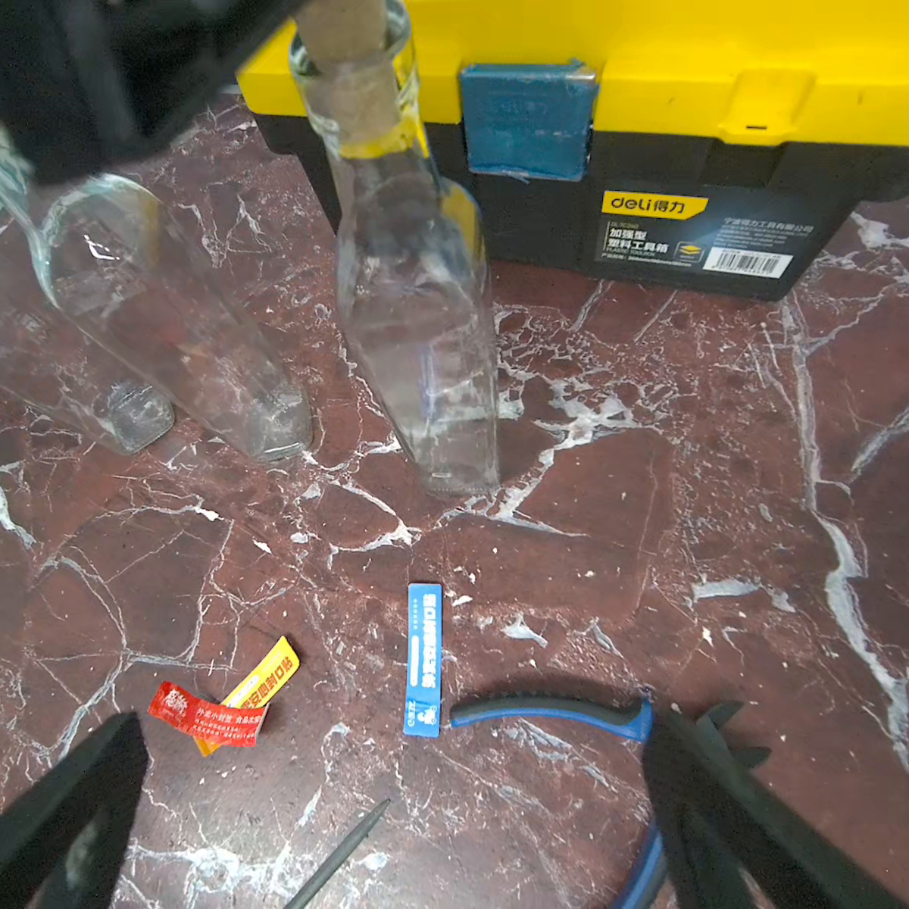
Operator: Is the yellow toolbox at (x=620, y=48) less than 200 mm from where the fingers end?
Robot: no
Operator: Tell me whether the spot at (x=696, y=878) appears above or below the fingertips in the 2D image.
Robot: below
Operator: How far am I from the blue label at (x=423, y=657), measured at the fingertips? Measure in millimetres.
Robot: around 228 mm
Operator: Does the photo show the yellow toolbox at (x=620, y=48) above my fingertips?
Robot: yes
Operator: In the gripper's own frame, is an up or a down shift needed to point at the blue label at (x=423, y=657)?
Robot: down
